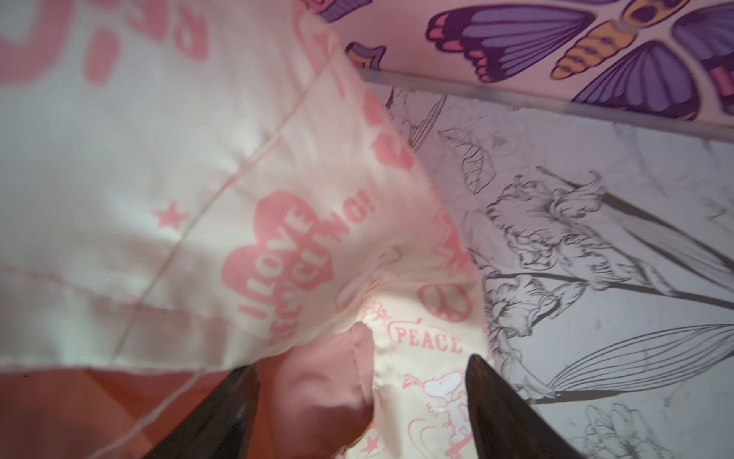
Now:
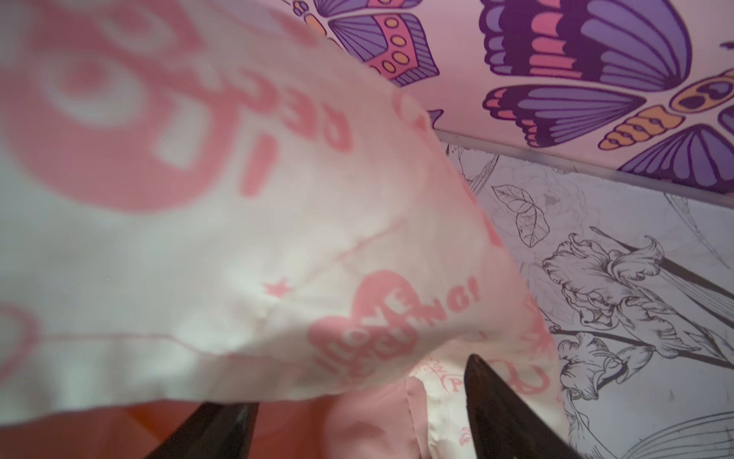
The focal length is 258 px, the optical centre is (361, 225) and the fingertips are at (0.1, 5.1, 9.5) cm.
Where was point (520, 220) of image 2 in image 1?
[466, 165]
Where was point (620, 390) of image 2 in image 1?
[552, 324]
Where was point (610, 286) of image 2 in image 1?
[551, 226]
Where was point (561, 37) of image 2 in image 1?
out of view
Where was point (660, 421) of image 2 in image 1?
[585, 348]
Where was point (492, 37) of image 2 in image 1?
out of view
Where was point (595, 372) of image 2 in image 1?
[530, 310]
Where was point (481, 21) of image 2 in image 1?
out of view
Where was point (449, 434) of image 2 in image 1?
[392, 379]
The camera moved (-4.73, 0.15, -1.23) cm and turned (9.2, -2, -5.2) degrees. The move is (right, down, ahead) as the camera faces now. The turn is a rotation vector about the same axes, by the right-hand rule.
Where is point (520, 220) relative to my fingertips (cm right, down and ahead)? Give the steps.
Same point in image 1: (466, 165)
Lens distortion: small
Without the rotation = (466, 165) rotated by (-9.2, 2, 5.2) degrees = (477, 217)
Parallax in x = 477 − 520 = -43 px
Pixels from centre = 477 − 361 = 116 px
Depth = (focal length × move right − pixels from centre × move ahead) ÷ parallax = (258 × (-4.73) − 116 × (-1.23)) ÷ (-43) = (-1220.34 − (-142.68)) ÷ (-43) = -1077.66 ÷ (-43) = 25.1 cm
Right of the camera = (x − centre x) × depth ÷ focal length = (520 − 361) × 25.1 ÷ 258 = 15.5 cm
Down from the camera = (y − centre y) × depth ÷ focal length = (220 − 225) × 25.1 ÷ 258 = -0.5 cm
Offset = (right, down, depth) − fingertips = (15.5, -0.5, 25.1) − (0.1, 5.1, 9.5) = (15.4, -5.6, 15.6) cm
Between the fingers? no
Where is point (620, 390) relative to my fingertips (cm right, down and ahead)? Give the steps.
Same point in image 1: (552, 324)
Lens distortion: small
Without the rotation = (552, 324) rotated by (-9.2, 2, 5.2) degrees = (571, 399)
Parallax in x = 571 − 620 = -49 px
Pixels from centre = 571 − 361 = 210 px
Depth = (focal length × move right − pixels from centre × move ahead) ÷ parallax = (258 × (-4.73) − 210 × (-1.23)) ÷ (-49) = (-1220.34 − (-258.3)) ÷ (-49) = -962.04 ÷ (-49) = 19.6 cm
Right of the camera ≈ 19.7 cm
Down from the camera ≈ 11.7 cm
Offset = (right, down, depth) − fingertips = (19.7, 11.7, 19.6) − (0.1, 5.1, 9.5) = (19.6, 6.6, 10.1) cm
Between the fingers? no
